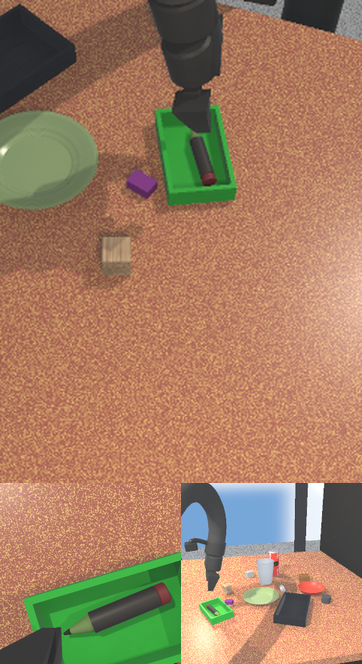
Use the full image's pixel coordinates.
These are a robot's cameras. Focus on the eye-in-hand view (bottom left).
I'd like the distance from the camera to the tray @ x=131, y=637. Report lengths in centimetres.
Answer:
25.0 cm.
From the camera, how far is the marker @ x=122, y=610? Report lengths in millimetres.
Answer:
231 mm.
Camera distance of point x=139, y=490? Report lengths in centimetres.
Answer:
25.0 cm.
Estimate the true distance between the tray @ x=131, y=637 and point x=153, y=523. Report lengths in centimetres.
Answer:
9.9 cm.
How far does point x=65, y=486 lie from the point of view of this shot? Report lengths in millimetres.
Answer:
250 mm.
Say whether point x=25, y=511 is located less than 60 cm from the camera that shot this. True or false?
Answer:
True.
